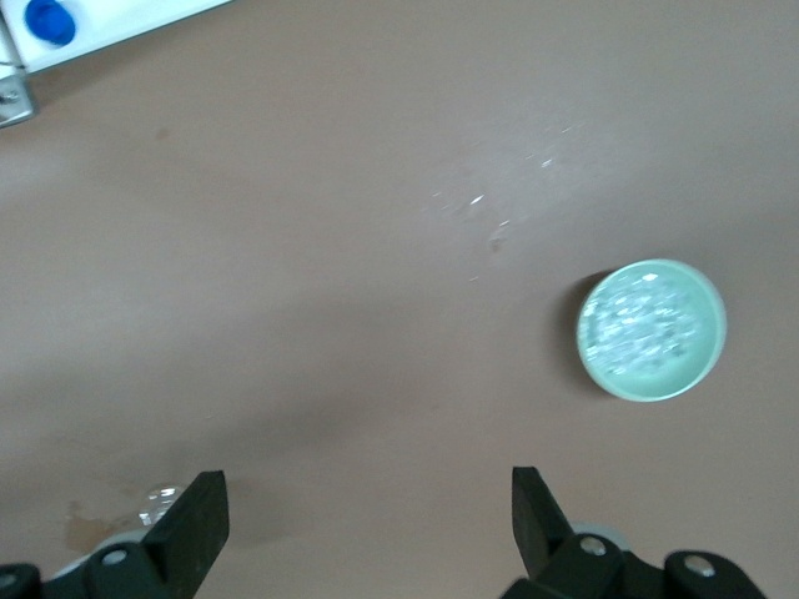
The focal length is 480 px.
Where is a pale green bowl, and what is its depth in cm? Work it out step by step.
Pixel: (681, 373)
Opposite edges: (577, 330), (725, 330)
Apparent size = 725 − 577 = 148 px
Physical size ≈ 13.5 cm
Depth = focal length × physical size / apparent size = 480 × 13.5 / 148 = 43.8 cm
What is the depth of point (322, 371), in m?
0.52
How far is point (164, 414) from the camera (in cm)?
52.5
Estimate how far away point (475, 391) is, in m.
0.51
